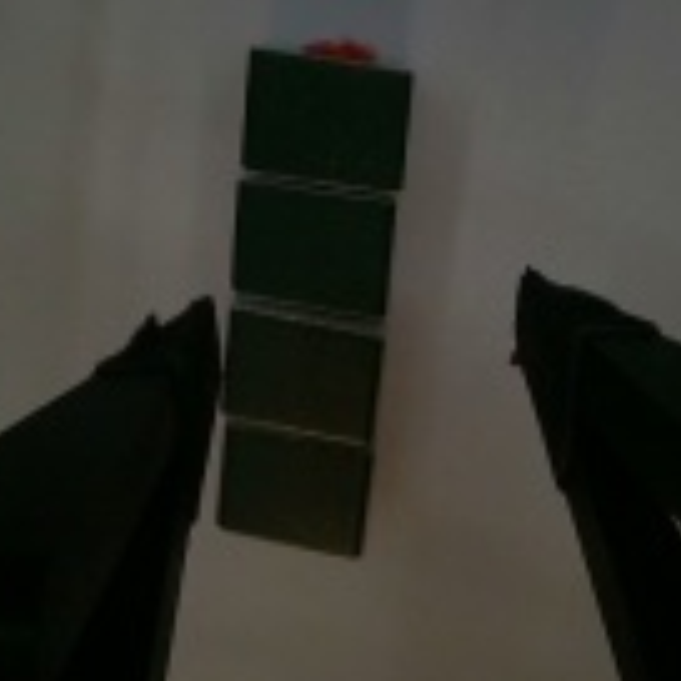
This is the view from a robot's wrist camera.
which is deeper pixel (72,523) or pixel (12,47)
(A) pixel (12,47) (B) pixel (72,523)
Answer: A
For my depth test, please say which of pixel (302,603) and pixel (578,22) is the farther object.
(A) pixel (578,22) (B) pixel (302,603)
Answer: B
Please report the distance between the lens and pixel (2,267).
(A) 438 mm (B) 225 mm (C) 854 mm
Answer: B
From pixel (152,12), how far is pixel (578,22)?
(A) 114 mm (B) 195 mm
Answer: A
